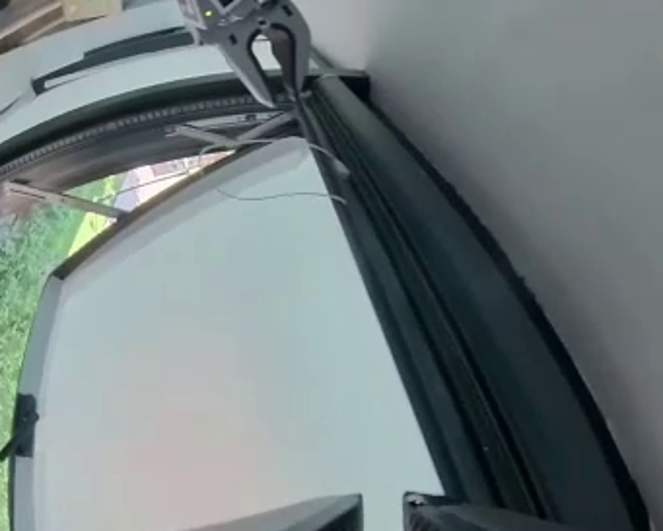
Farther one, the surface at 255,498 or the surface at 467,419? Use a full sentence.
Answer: In terms of distance to the camera, between the surface at 255,498 and the surface at 467,419 the larger belongs to the surface at 255,498.
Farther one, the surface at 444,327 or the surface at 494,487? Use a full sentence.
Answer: In terms of distance to the camera, between the surface at 444,327 and the surface at 494,487 the larger belongs to the surface at 444,327.
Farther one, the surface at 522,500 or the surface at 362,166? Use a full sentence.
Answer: In terms of distance to the camera, between the surface at 522,500 and the surface at 362,166 the larger belongs to the surface at 362,166.
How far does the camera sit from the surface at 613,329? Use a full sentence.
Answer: The range from the camera to the surface at 613,329 is 0.170m.
